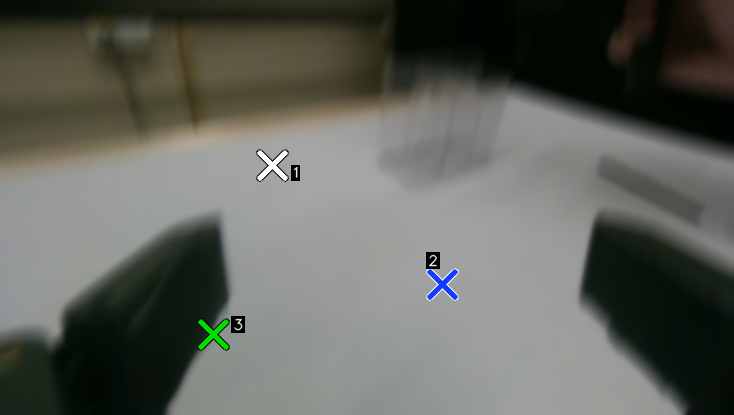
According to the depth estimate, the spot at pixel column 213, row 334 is 0.204m from the camera.
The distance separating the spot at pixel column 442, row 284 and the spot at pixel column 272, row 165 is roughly 0.215m.
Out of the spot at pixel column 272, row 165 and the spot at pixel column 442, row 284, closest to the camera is the spot at pixel column 442, row 284.
